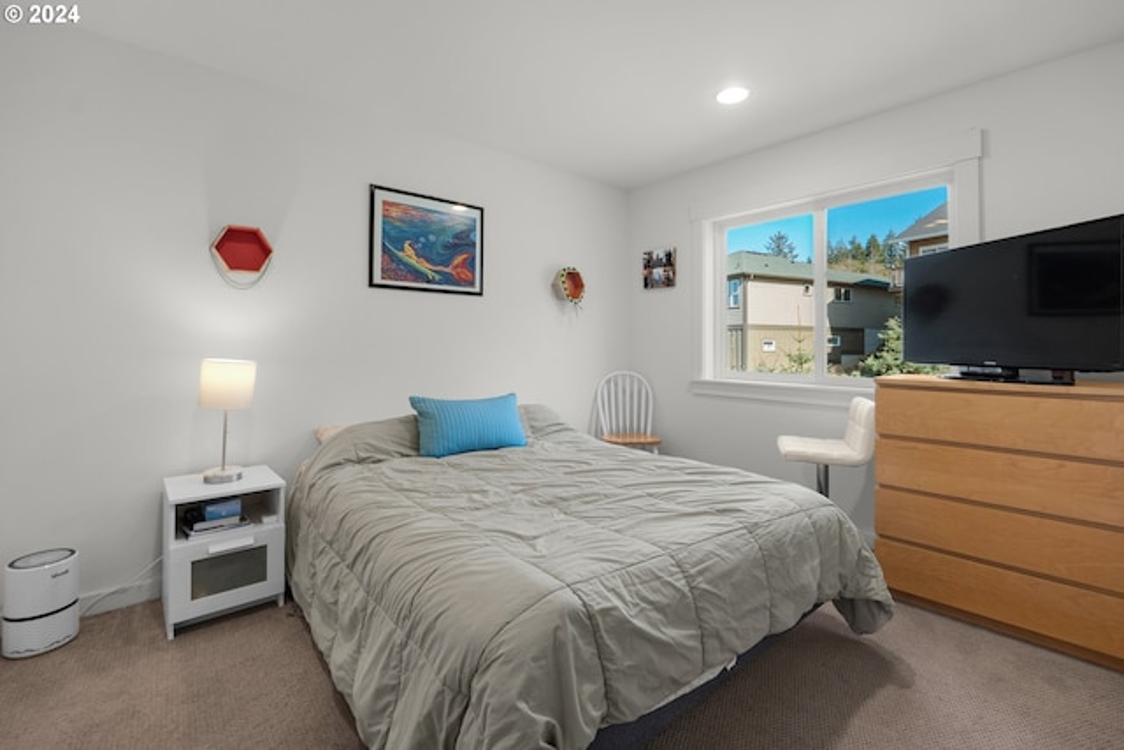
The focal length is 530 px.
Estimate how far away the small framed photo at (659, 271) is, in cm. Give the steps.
Endpoints: (659, 249), (659, 288)
True size ~ 30.8 cm
Size in pixels = 288 - 249 = 39 px
Distance = focal length * true size / size in pixels = 530 * 30.8 / 39 = 418.6 cm
